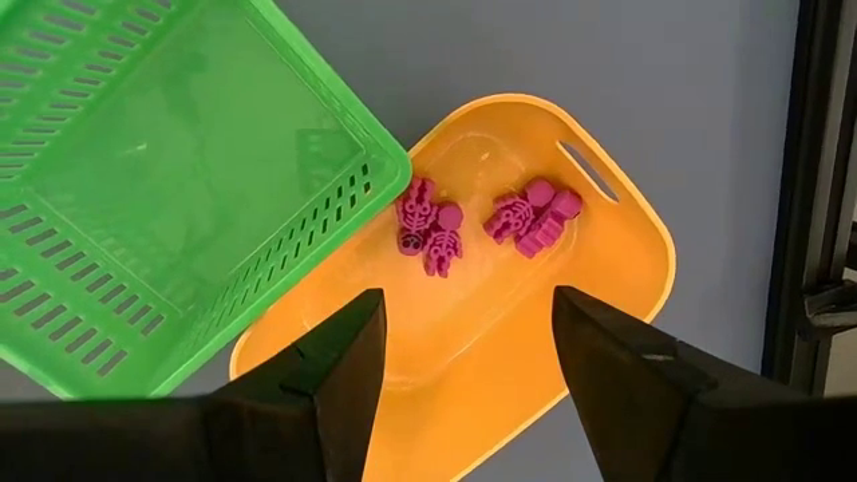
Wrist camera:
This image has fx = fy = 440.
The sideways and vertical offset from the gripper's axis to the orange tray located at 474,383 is 0.5 inches to the right and 3.1 inches down.
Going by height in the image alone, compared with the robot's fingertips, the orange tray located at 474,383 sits lower.
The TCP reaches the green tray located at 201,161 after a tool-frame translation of 4.2 inches to the left, 0.8 inches up and 3.6 inches forward.
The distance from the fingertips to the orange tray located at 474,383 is 4.1 inches.
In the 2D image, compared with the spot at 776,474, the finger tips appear higher.
